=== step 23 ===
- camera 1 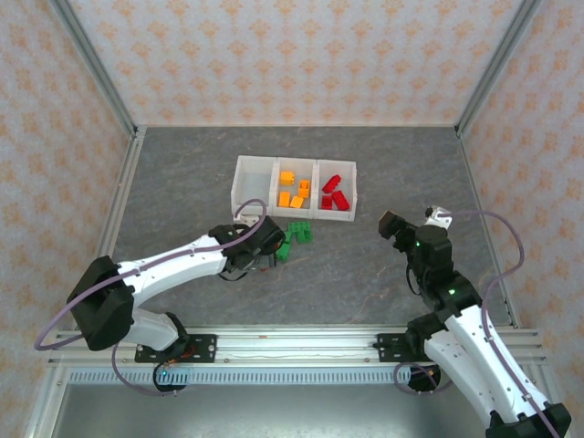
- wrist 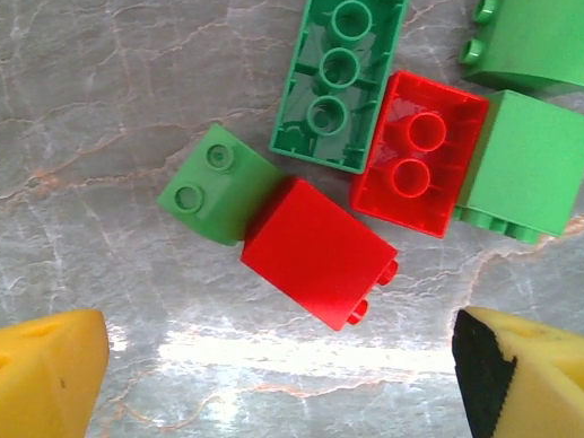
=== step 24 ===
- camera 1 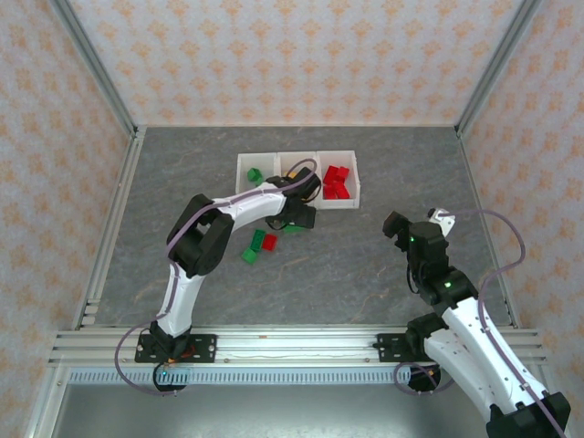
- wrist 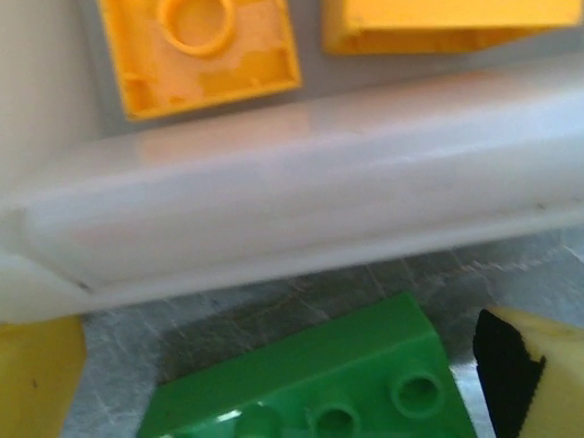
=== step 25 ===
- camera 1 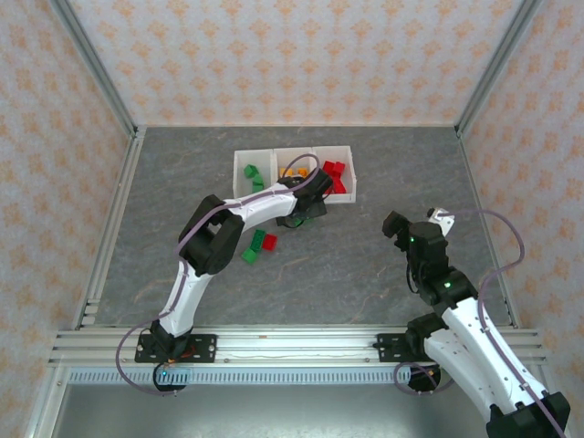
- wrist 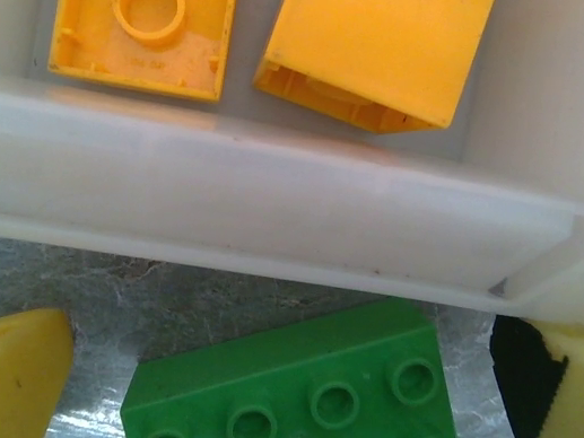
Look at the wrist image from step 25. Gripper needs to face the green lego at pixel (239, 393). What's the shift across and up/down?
Shift 6 mm to the left and 2 mm down.

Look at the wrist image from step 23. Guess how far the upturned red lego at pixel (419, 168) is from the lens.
Its depth is about 146 mm.

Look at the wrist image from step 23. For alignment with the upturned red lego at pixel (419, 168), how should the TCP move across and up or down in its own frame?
Jog 48 mm to the right and 8 mm up.

